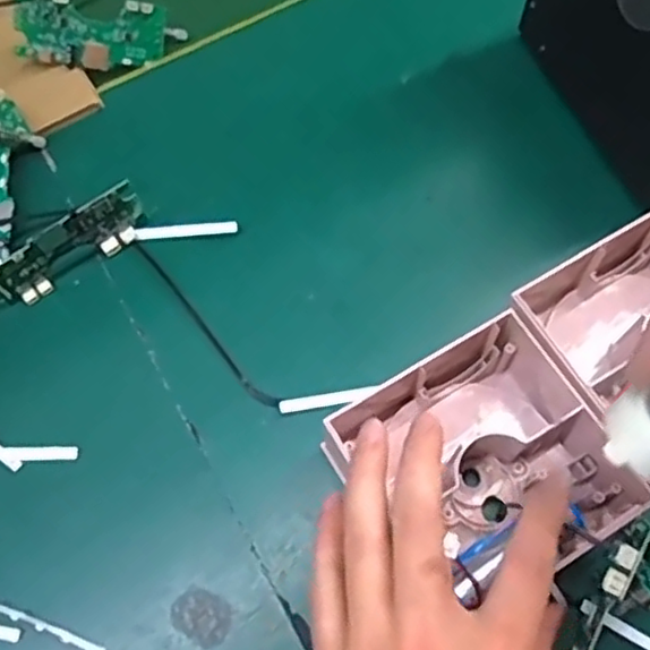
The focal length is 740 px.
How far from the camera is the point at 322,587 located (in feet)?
0.912

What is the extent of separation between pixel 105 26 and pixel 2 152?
0.105 metres

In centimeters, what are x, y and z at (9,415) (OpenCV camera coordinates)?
(-15.5, 4.4, 36.3)

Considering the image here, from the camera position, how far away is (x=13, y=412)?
36.4cm

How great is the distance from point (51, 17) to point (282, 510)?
0.312 meters

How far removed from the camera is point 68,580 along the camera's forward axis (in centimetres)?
33.3

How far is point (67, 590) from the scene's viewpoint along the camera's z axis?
1.086ft

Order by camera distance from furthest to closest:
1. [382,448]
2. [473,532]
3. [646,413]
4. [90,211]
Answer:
[90,211] → [473,532] → [382,448] → [646,413]

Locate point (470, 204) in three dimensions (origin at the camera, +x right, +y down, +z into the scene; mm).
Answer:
(81, -67, 410)

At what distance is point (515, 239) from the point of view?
1.318 feet

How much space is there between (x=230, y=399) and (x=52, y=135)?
196mm

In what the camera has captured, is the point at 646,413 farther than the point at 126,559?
No

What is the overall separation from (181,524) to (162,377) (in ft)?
0.241

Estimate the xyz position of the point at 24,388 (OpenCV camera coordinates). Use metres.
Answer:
(-0.151, 0.032, 0.370)

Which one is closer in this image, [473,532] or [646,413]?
[646,413]

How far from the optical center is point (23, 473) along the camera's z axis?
350 mm

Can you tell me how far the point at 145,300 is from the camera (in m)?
0.385

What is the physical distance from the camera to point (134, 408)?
365 mm

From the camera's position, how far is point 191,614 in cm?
32.9

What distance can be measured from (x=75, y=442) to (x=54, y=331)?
62mm

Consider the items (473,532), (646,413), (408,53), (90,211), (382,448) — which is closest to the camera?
(646,413)

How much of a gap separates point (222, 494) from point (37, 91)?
0.263m

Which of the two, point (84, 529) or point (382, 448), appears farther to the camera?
point (84, 529)
